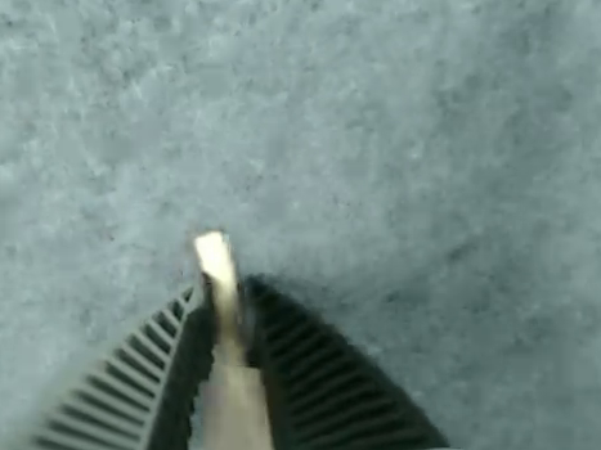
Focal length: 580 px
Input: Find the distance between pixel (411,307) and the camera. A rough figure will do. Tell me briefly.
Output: It's 0.13m away.
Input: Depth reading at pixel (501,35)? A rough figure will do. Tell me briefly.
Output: The depth is 0.12m.
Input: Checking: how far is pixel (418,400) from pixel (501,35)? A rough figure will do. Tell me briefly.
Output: That's roughly 0.08m.
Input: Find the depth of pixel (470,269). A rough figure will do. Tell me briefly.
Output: Depth: 0.13m.
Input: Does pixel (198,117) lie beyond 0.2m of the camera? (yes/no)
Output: no
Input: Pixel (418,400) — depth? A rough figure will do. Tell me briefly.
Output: It's 0.13m away.
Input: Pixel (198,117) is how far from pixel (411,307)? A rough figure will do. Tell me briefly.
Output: Around 0.06m, point to point.
